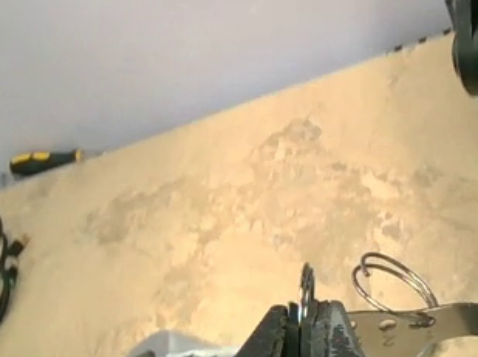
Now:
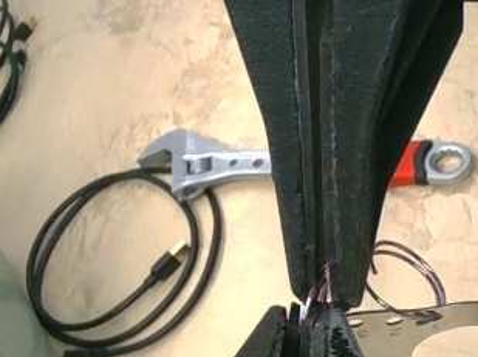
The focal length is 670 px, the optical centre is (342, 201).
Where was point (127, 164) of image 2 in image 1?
out of view
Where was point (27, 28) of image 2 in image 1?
[19, 245]
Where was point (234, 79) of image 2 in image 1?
[212, 280]
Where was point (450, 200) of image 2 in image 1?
out of view
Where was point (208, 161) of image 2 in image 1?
out of view
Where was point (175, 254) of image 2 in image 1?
out of view
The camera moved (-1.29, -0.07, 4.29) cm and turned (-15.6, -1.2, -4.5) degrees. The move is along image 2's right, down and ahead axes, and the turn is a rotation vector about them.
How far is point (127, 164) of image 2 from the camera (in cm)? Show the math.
Same point in image 1: out of view, so can't triangulate
Depth ~ 54.4 cm
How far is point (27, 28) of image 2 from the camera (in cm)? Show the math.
Same point in image 1: (19, 245)
Lens distortion: small
Corrected for the turn = (19, 245) rotated by (15.6, 1.2, 4.5) degrees = (33, 35)
Parallax in y = 35 - 28 = 7 px, too small to triangulate
Depth ~ 70.4 cm
